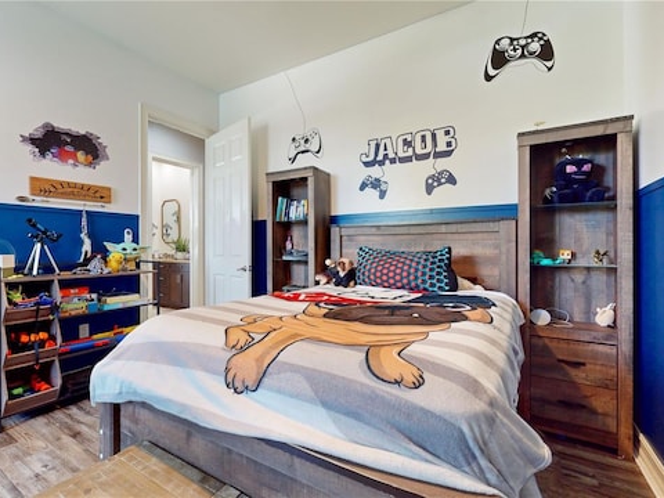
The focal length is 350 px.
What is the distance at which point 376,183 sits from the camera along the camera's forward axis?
2976 millimetres

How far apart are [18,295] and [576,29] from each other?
3.94 metres

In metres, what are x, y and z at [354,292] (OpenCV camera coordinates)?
(0.13, 0.27, 2.19)

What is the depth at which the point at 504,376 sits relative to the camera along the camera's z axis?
3.27 ft

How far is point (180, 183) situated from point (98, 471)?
218 inches

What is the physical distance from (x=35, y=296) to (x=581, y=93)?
3.85 metres

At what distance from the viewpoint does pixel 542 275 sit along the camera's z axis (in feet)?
7.78

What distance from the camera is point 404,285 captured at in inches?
90.8

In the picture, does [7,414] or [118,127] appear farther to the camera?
[118,127]

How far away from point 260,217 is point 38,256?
1.95 m

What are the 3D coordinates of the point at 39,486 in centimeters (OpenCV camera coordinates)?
(-133, 108, 146)

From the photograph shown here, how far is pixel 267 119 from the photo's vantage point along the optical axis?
355cm

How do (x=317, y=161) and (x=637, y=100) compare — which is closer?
(x=637, y=100)

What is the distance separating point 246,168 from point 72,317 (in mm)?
1885

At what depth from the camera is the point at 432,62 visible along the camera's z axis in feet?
9.06

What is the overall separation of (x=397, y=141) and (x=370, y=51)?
853mm

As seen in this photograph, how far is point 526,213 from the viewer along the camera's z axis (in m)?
2.22

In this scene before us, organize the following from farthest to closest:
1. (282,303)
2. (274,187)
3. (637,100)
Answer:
(274,187) → (637,100) → (282,303)

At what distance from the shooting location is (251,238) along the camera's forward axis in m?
3.27

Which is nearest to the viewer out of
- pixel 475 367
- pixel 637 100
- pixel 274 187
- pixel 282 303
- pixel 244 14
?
pixel 475 367

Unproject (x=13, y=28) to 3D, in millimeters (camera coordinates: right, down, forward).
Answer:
(-2209, -1526, 2204)

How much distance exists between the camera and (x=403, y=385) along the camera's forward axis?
84 cm

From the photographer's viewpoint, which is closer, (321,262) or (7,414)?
(7,414)
